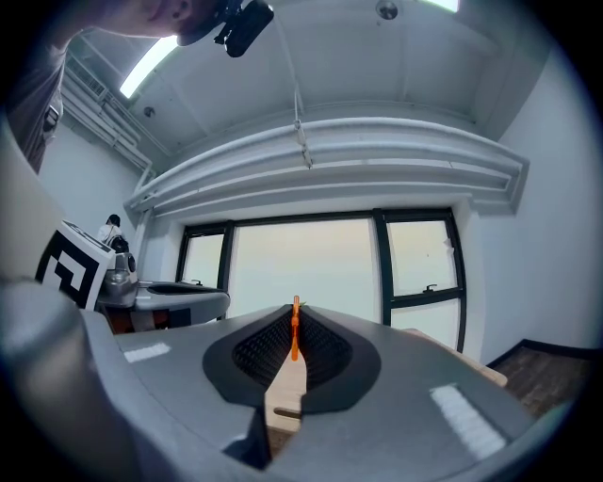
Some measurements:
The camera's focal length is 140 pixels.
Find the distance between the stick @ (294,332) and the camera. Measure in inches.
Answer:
Approximately 3.8in
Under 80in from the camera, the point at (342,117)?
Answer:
Yes
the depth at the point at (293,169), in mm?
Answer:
Approximately 1168mm
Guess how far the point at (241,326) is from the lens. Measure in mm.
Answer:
Approximately 71mm
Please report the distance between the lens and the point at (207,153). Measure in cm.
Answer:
Approximately 92.5cm
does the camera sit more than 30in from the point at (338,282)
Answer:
Yes
